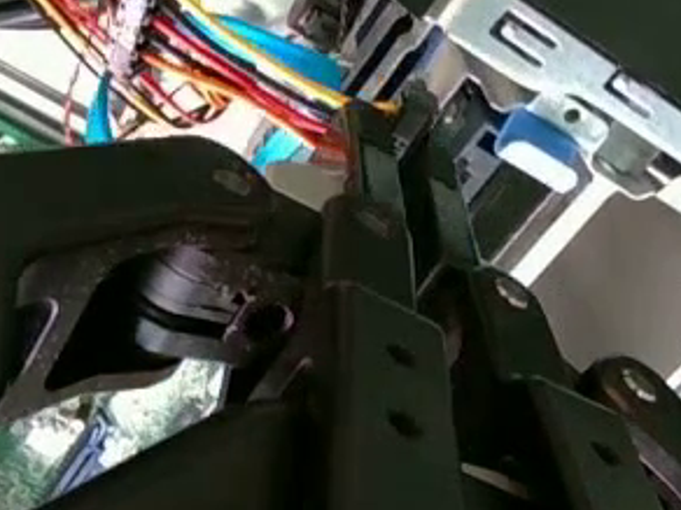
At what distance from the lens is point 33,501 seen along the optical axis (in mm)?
422

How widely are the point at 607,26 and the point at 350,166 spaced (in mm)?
51

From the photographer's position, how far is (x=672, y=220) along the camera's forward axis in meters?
0.264

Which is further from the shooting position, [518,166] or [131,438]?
[131,438]

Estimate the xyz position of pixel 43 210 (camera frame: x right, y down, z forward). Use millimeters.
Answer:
(-30, -4, 92)

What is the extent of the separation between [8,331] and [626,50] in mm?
120

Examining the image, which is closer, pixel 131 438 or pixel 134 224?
pixel 134 224

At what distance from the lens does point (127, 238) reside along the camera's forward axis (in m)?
0.099

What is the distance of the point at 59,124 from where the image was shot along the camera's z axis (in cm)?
33.6

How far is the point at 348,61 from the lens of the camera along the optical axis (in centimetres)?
26.6

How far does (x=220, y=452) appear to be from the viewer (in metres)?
0.081

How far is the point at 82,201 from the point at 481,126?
4.23 inches

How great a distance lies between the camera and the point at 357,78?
25.3 cm

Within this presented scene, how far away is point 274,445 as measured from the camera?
85 mm

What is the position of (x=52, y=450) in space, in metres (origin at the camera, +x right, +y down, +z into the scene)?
(-0.128, 0.087, 0.407)

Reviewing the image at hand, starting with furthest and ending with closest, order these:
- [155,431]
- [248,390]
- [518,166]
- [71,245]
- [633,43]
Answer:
[155,431] → [518,166] → [633,43] → [248,390] → [71,245]

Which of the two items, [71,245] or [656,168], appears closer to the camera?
[71,245]

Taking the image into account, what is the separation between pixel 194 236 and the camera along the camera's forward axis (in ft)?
0.362

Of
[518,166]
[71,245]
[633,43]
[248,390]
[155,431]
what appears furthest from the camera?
[155,431]

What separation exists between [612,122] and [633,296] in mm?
91

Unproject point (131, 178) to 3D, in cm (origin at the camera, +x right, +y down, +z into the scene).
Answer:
(-2.4, -0.9, 10.6)

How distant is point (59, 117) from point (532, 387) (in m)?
0.270

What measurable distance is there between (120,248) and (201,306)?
16 millimetres
